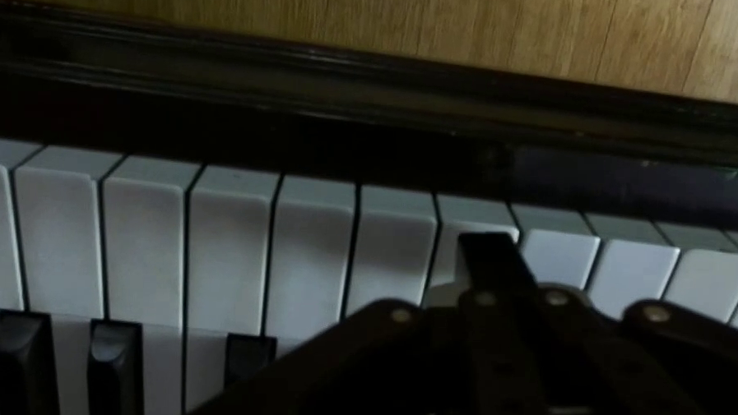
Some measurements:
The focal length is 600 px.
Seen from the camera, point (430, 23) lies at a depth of 86.6 cm.
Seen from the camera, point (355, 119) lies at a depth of 17.6 cm.
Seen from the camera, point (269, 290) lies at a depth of 17.9 cm.
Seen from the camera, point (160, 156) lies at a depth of 17.9 cm.
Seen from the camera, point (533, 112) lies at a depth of 19.8 cm.
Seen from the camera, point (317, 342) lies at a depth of 11.2 cm.
